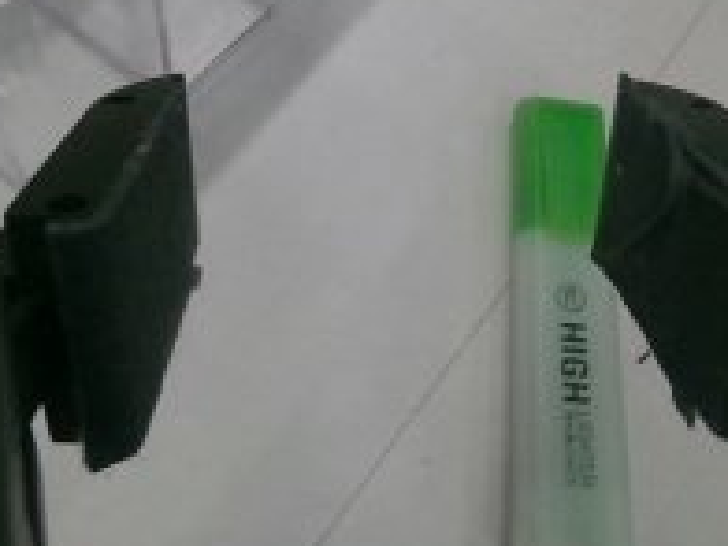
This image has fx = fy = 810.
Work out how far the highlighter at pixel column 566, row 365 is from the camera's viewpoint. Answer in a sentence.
It's 18.4 cm away.
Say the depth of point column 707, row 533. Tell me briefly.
18.8 cm or so.
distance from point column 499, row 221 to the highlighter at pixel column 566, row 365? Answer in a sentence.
My estimate is 4.6 cm.
